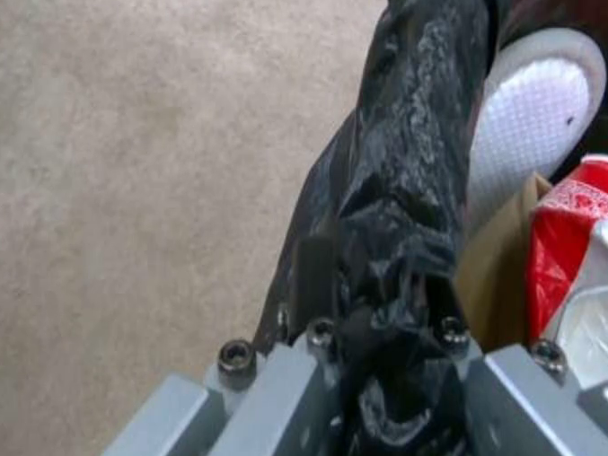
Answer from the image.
Input: Is the spot at pixel x=156, y=104 less than 50 in away from where the picture was taken? True or false?
Output: True
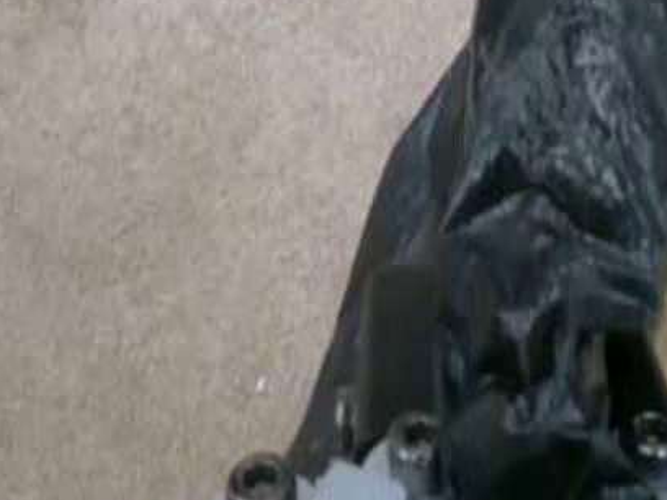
Input: Is the spot at pixel x=97, y=479 less than 10 in away from where the picture was taken? True or false?
Output: False
